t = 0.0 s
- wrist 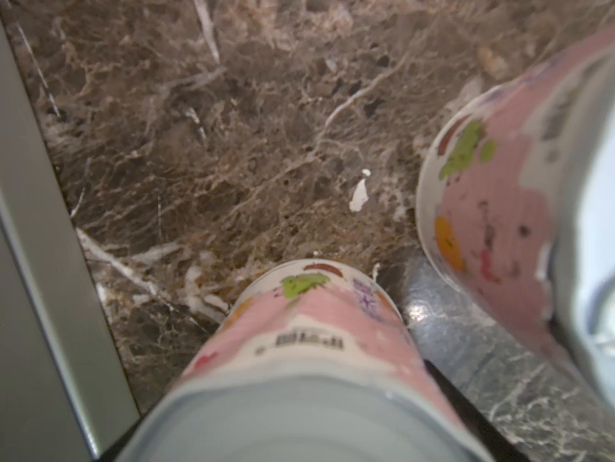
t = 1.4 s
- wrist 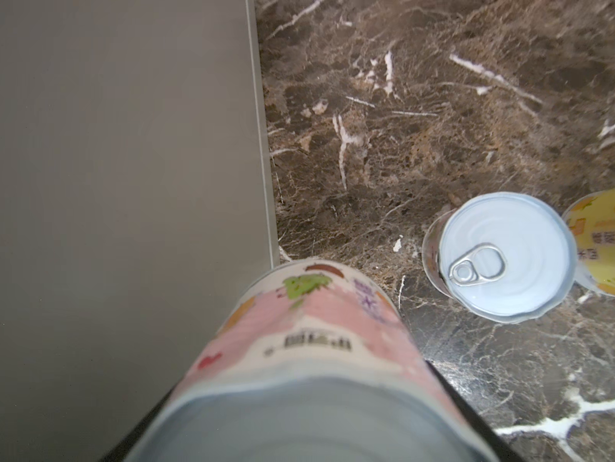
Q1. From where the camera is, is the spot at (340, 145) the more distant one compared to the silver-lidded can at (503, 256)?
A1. Yes

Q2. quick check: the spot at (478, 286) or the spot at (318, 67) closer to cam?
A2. spot at (478, 286)

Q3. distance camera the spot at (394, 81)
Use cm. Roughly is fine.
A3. 24

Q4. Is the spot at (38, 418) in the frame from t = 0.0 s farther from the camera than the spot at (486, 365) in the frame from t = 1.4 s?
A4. No

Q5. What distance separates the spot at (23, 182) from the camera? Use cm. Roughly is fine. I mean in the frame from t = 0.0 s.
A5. 9

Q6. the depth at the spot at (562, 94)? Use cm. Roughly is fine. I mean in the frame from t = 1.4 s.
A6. 21

